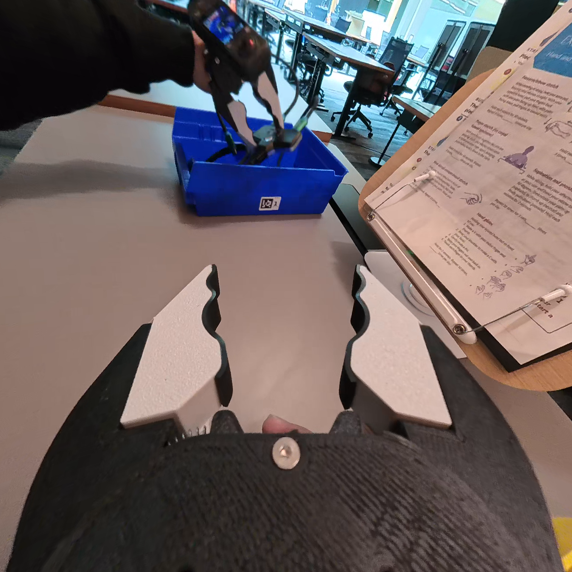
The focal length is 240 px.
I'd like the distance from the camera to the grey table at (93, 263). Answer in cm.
31.9 cm.
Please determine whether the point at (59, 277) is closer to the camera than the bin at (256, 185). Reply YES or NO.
YES.
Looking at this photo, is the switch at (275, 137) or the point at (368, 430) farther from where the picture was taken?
The switch at (275, 137).
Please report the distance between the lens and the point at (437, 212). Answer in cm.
30.8 cm.
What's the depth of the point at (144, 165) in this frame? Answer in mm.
486 mm.
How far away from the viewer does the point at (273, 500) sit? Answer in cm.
4.3 cm.
